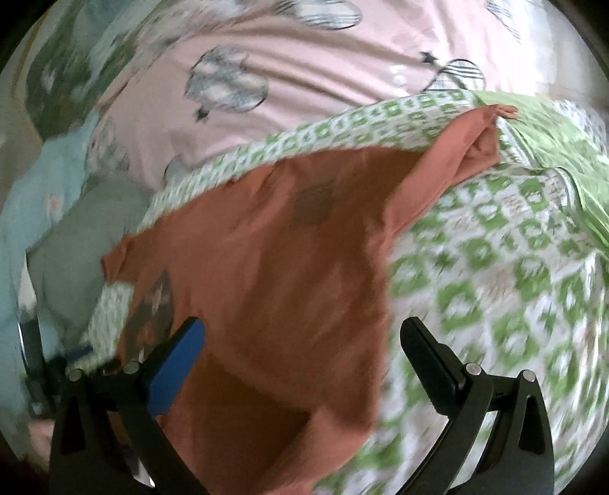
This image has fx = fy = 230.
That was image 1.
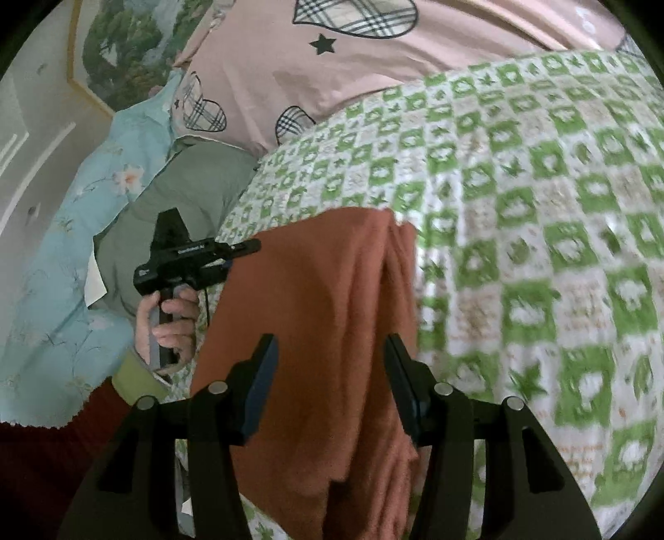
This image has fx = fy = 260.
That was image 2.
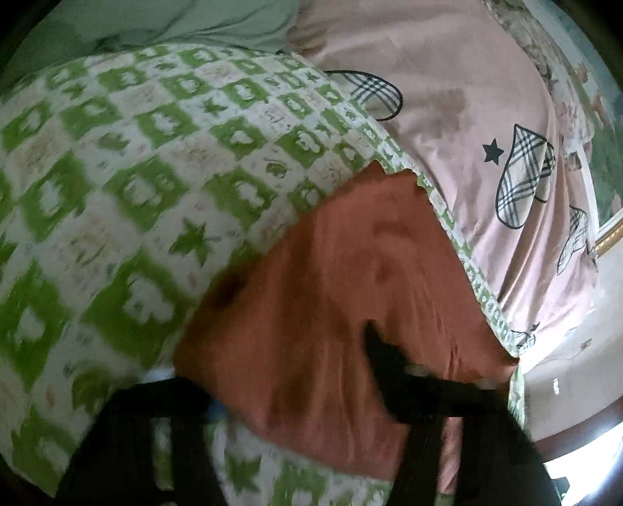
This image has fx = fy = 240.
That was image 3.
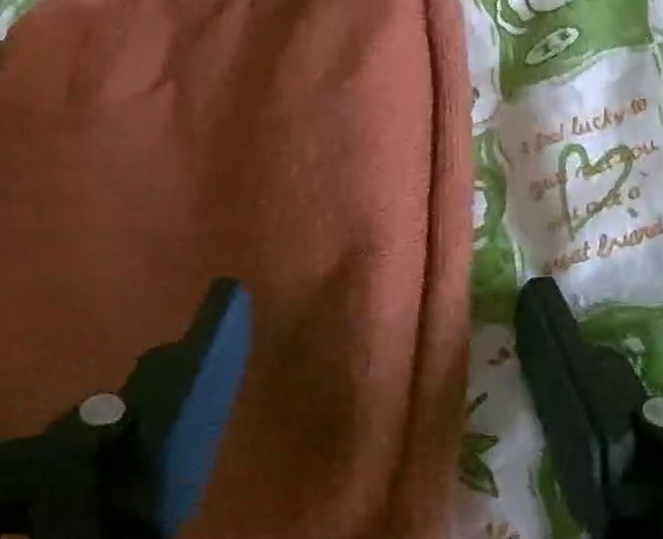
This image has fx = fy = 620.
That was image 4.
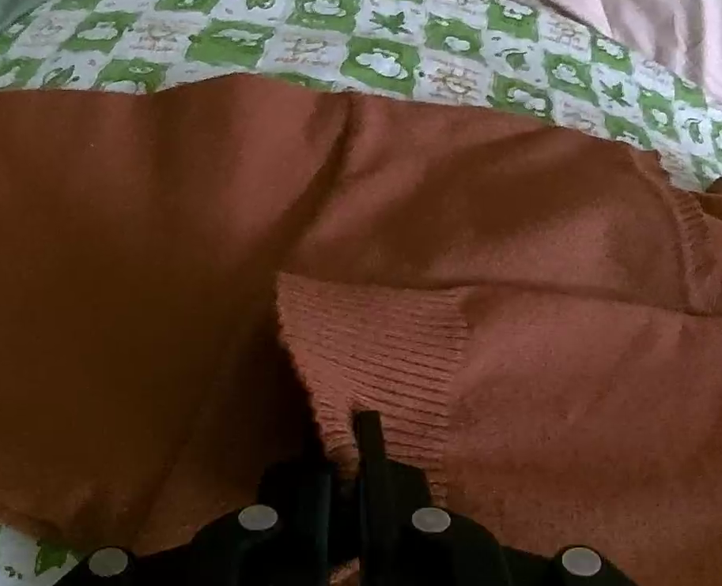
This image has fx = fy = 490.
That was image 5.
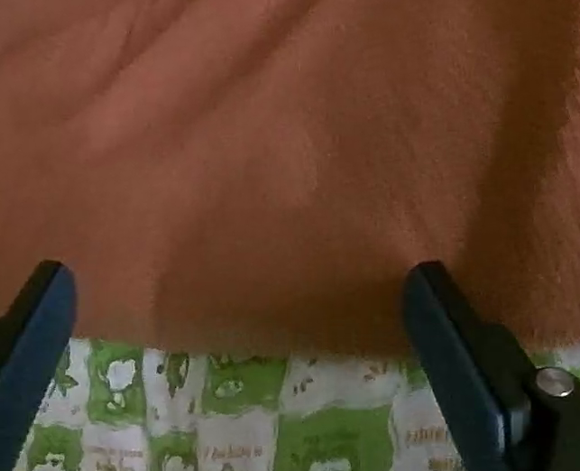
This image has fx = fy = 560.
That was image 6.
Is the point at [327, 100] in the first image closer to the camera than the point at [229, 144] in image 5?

No

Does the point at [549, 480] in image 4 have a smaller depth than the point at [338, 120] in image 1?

Yes

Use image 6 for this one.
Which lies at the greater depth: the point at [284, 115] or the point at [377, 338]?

The point at [284, 115]

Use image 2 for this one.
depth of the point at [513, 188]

17.8 centimetres

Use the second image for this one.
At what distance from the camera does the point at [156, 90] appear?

71.3 centimetres

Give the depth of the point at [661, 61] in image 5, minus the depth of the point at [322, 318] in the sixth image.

16.4 centimetres

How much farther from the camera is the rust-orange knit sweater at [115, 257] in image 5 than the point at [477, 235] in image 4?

2.2 centimetres

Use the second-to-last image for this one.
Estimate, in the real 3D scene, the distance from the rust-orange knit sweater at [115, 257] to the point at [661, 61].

41.4 centimetres

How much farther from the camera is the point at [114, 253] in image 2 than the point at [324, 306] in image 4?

34.4 centimetres

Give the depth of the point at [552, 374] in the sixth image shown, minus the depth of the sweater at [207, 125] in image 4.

-7.9 centimetres

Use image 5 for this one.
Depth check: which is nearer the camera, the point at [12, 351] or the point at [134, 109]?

The point at [12, 351]

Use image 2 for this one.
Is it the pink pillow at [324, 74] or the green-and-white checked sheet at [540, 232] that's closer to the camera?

The green-and-white checked sheet

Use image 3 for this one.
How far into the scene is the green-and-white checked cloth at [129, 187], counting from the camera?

9.9 centimetres

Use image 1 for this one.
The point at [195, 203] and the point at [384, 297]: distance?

43.8 centimetres

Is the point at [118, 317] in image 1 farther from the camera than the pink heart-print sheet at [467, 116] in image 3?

Yes

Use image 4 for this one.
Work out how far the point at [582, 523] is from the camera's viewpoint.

7.4 centimetres

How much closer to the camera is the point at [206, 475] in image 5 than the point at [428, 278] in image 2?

9.0 centimetres

